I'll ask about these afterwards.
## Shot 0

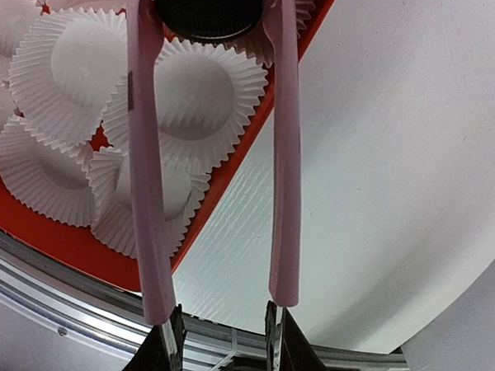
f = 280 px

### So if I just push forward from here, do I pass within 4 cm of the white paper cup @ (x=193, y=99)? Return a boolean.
False

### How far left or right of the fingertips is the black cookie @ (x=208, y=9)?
0.5 cm left

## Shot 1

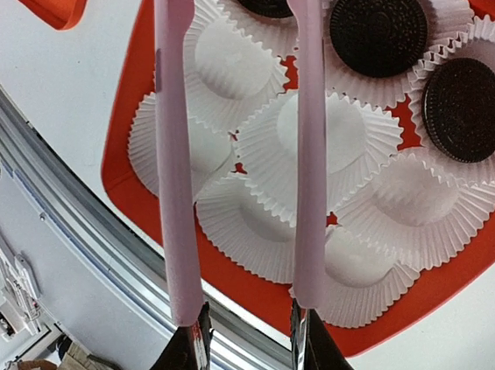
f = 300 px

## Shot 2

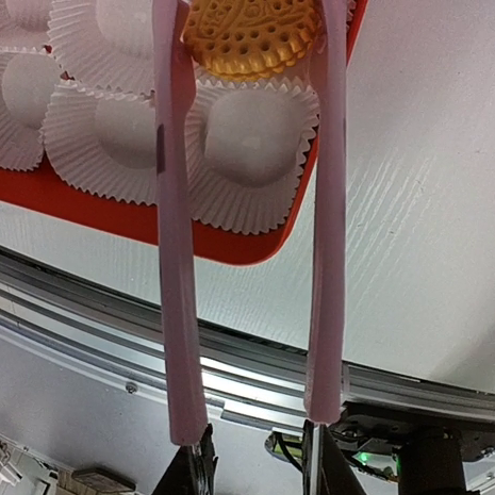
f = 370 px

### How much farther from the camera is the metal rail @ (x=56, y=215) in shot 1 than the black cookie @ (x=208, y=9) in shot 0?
22.0 cm

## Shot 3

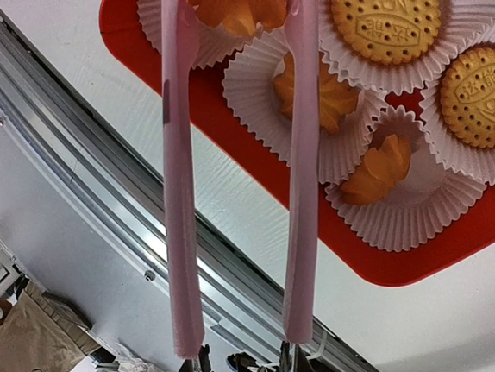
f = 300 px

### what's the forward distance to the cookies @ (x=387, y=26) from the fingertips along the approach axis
5.9 cm

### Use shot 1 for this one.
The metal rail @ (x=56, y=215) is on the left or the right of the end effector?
Left

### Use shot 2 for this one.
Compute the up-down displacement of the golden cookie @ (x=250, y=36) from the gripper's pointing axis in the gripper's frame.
10.7 cm up

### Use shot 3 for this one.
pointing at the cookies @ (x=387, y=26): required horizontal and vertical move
6.0 cm right, then 11.2 cm up

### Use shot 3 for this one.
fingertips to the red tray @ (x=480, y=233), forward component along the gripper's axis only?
2.1 cm

